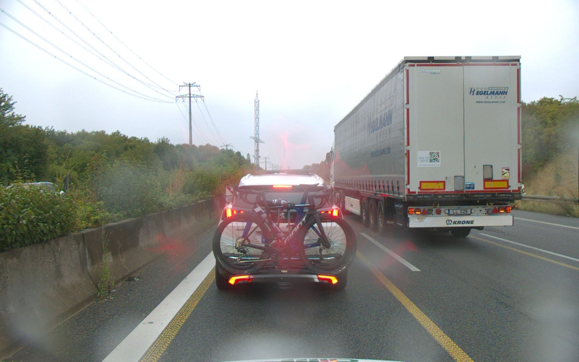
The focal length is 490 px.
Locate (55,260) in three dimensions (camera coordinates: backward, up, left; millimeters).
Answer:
(-5340, -861, 2618)

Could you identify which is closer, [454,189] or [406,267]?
[406,267]

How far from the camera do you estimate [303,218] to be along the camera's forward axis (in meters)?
5.80

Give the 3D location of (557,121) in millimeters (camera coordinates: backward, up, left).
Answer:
(-36095, 4021, -19508)

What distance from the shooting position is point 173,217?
10886 mm

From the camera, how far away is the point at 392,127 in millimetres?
11707

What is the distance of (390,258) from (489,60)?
449 cm

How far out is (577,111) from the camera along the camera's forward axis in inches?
1382

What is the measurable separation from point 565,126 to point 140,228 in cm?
3644

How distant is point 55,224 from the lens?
538 cm

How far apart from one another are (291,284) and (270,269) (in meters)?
0.28

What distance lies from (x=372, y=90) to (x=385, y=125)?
210 centimetres

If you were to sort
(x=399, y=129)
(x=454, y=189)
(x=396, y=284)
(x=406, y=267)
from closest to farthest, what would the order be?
(x=396, y=284)
(x=406, y=267)
(x=454, y=189)
(x=399, y=129)

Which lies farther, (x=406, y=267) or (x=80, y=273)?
(x=406, y=267)

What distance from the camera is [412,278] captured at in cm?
758

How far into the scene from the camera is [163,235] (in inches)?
396

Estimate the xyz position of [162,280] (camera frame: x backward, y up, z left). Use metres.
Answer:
(-7.35, -1.48, 1.98)

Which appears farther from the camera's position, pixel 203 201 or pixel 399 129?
pixel 203 201

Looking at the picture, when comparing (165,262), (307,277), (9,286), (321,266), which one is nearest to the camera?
(9,286)

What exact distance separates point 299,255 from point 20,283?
9.26 ft

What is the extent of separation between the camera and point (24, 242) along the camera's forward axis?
4.86 meters

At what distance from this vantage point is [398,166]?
37.0 ft

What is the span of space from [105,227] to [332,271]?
322 centimetres
